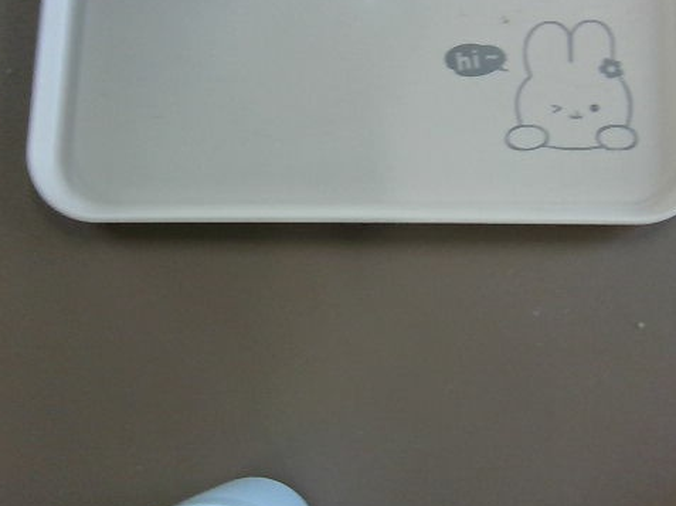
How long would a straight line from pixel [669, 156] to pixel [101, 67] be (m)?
about 0.269 metres
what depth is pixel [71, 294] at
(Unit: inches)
about 12.0 inches
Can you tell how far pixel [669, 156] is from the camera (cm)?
about 29.1 centimetres
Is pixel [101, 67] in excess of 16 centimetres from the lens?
yes
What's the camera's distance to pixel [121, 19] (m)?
about 0.316 metres
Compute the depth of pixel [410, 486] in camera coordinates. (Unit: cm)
about 28.6 centimetres
